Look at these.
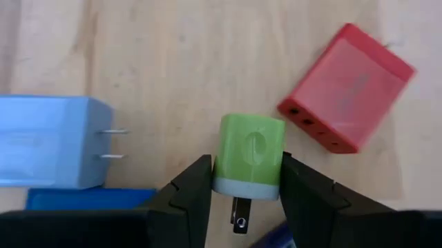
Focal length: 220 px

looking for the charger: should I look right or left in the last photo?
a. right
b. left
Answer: b. left
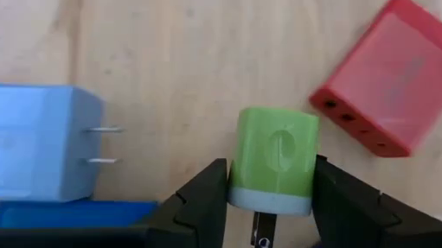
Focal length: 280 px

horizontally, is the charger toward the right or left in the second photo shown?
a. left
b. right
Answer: a. left
